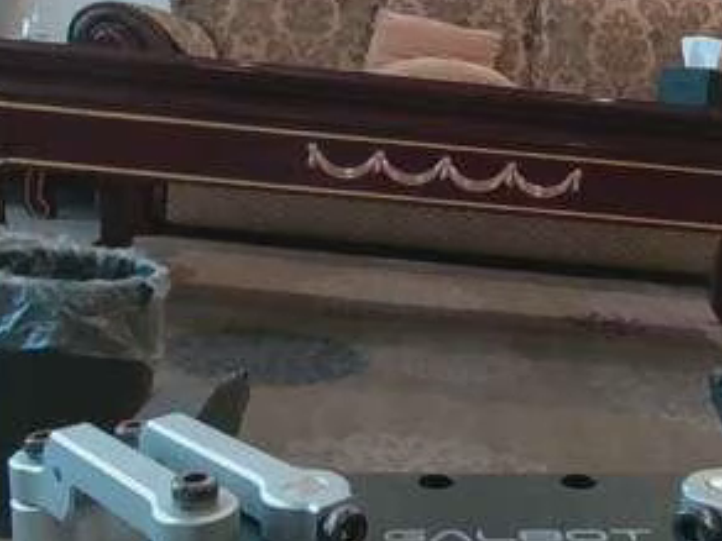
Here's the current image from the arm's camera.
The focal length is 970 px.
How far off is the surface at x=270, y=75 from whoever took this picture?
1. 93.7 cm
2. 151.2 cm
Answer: 2
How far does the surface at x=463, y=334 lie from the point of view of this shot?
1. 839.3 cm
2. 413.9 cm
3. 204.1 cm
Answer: 3
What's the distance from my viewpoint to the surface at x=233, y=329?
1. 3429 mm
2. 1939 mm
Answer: 2
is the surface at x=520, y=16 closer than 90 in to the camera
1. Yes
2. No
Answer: 2
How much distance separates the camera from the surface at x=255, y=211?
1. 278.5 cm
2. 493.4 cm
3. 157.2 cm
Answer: 1
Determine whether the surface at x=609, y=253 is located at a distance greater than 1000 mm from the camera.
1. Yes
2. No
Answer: 1
